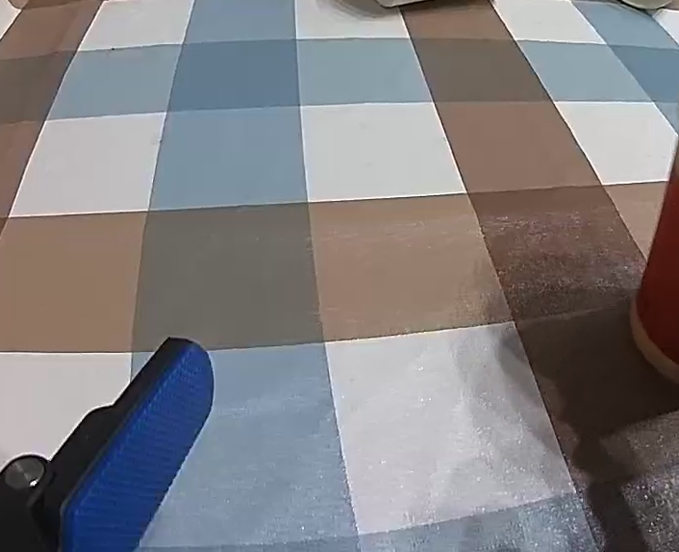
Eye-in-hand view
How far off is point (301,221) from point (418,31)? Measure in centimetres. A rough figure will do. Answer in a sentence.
That's roughly 16 centimetres.
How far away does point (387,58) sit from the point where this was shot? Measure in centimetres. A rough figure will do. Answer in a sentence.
Its depth is about 30 centimetres.
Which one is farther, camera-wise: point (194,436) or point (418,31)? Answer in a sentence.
Point (418,31) is further away.
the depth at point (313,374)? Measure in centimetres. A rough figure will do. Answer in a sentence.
The depth is 18 centimetres.
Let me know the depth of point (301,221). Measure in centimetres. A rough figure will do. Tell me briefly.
Roughly 22 centimetres.
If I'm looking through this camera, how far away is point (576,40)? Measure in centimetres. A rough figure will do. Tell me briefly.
Close to 32 centimetres.
